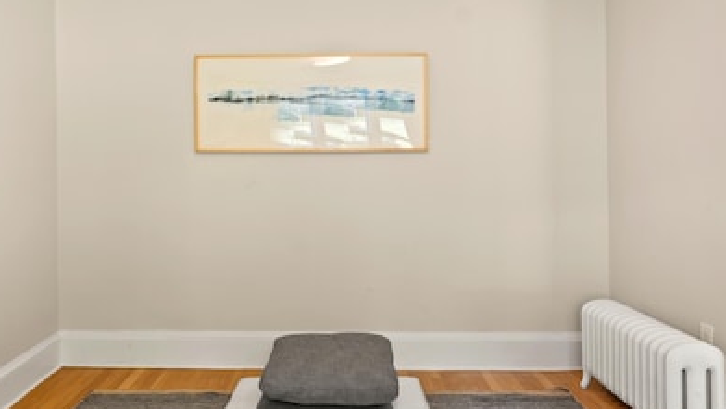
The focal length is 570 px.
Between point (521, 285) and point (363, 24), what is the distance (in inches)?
73.8

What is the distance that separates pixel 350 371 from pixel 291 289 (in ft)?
3.56

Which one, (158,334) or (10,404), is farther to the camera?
(158,334)

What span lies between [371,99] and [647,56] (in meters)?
1.51

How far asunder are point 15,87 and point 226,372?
2.03 meters

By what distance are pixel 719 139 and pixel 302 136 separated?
6.96ft

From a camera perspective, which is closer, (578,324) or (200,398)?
(200,398)

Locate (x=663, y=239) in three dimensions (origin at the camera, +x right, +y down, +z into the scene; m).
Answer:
(1.51, 0.17, 3.00)

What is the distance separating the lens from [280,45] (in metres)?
3.45

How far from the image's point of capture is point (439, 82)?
11.5 ft

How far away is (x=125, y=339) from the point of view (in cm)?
352

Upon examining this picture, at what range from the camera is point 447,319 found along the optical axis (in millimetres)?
3604

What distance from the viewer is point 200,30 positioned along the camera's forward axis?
3431 millimetres

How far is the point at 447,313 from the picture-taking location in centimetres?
360

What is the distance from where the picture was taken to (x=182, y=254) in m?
3.51

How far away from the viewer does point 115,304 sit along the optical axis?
352 centimetres

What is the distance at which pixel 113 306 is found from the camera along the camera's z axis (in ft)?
11.5

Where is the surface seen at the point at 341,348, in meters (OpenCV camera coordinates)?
(-0.11, 0.69, 2.80)

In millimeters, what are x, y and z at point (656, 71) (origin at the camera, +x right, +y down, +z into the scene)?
(1501, -690, 2998)

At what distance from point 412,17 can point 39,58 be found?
224cm

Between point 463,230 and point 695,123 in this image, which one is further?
point 463,230
